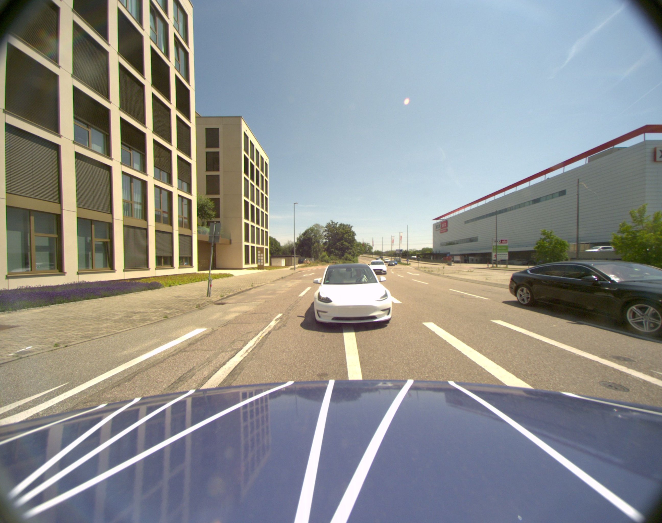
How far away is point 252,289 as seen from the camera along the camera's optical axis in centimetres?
1431

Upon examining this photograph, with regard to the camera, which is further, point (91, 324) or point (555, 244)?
point (555, 244)

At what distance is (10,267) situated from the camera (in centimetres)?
1040

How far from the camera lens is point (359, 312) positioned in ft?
16.6

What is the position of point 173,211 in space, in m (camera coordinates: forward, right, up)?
(20.03, -13.68, 4.53)

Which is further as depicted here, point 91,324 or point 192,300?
point 192,300

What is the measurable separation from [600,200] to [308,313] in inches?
3455

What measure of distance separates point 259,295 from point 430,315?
28.3 feet

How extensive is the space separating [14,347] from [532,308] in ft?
41.8

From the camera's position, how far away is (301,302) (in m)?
9.32

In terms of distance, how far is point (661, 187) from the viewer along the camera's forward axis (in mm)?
50225

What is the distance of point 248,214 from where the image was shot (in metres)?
37.7

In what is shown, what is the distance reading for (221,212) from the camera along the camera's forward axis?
35.0 meters

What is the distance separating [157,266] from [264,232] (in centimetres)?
2787

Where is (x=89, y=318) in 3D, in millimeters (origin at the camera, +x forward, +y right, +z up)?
(7271, -7610, -1702)

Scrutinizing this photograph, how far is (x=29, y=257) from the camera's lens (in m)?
11.8

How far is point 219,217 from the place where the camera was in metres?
35.3

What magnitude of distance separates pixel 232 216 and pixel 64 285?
24546 millimetres

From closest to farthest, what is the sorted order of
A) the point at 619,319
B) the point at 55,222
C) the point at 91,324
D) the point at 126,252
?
the point at 619,319
the point at 91,324
the point at 55,222
the point at 126,252

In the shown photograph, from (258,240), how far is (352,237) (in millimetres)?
41717

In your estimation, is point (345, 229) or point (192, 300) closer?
point (192, 300)

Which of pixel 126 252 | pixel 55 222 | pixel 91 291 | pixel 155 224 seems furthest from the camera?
pixel 155 224

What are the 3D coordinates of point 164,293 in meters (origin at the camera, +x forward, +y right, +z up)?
(12.44, -8.97, -1.54)
